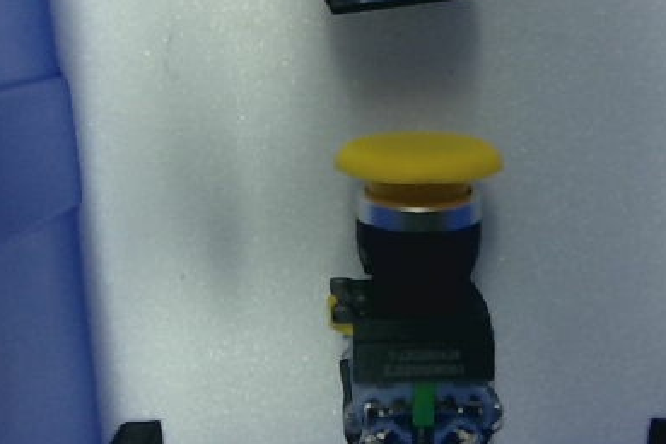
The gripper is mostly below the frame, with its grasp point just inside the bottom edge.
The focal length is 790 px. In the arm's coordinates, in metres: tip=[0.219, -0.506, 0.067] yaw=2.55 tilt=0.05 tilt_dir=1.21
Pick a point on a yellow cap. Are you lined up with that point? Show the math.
Yellow cap: at (398, 157)
Spot straight below the gripper: (408, 414)
Gap right in the picture ~ 0.000 m
Gap up in the picture ~ 0.053 m
Picture right, in the arm's axes = (cos(yaw), sin(yaw)) = (cos(2.55), sin(2.55)) = (-0.830, 0.558)
Picture up, in the arm's axes = (-sin(yaw), cos(yaw)) = (-0.558, -0.830)
Move = gap right * picture right + gap up * picture up = 0.000 * (-0.830, 0.558) + 0.053 * (-0.558, -0.830) = (-0.030, -0.044) m
Target = tip + move = (0.219, -0.506) + (-0.030, -0.044) = (0.189, -0.550) m
Length of the move = sqrt((-0.030)**2 + (-0.044)**2) = 0.053 m
Lined up (within 0.02 m)? 0.053 >= 0.02, so no
